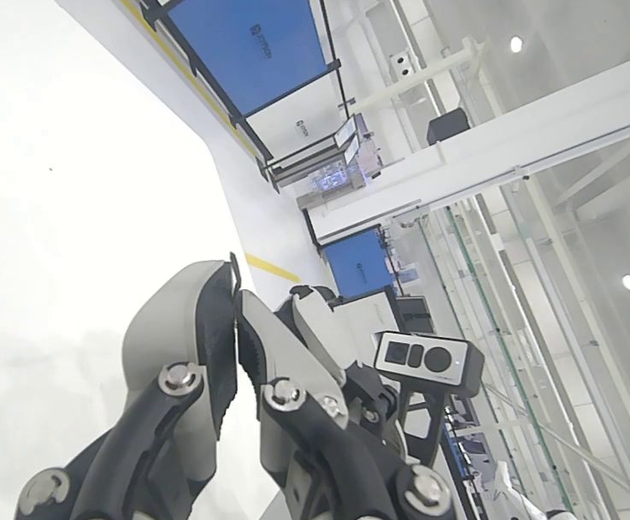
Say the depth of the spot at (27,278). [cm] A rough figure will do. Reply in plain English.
The spot at (27,278) is at a depth of 22 centimetres.

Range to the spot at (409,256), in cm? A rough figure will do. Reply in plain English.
Looking through the camera, the spot at (409,256) is about 506 centimetres away.

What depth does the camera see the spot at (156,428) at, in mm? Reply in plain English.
Seen from the camera, the spot at (156,428) lies at a depth of 77 millimetres.

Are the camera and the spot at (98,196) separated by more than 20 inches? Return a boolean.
false

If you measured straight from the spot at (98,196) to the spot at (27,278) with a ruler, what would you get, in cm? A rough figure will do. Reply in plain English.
The spot at (27,278) lies at a distance from the spot at (98,196) of about 13 centimetres.

